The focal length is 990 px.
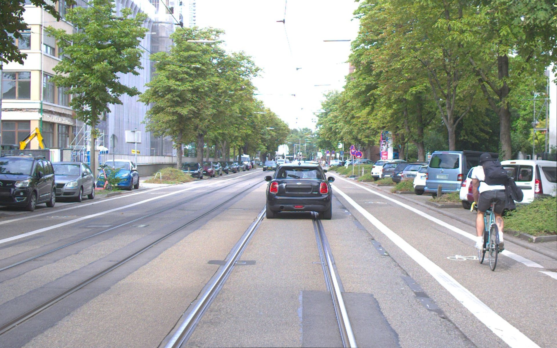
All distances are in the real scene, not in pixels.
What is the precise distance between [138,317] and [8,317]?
1.24m

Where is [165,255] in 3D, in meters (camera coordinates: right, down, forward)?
(-1.74, 1.32, 15.56)

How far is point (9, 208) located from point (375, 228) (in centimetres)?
1222

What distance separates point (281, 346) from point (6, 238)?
1239 centimetres

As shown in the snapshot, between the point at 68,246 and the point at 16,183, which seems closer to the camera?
the point at 68,246

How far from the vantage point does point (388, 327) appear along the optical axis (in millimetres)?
9315

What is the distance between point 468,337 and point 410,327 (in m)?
0.56

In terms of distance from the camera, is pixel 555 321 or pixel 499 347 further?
pixel 555 321

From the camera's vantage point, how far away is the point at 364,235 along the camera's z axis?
2026cm

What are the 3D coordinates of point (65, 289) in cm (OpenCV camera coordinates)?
(-244, 136, 1148)

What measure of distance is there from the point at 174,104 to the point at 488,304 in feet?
208

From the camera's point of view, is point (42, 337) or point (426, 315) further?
point (426, 315)

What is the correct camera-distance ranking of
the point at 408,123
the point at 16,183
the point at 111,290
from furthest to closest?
1. the point at 408,123
2. the point at 16,183
3. the point at 111,290

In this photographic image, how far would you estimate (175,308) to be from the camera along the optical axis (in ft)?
32.8

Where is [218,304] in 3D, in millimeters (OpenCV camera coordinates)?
(-607, 1385, 10333)

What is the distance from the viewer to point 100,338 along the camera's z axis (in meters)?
8.37

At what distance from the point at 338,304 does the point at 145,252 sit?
629 centimetres

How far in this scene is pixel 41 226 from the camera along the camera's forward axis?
74.4ft

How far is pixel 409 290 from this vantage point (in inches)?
472

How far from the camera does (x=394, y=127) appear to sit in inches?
3047

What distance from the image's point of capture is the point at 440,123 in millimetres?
67721

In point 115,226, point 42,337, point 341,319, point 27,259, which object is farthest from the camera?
point 115,226

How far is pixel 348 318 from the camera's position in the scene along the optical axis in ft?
32.1
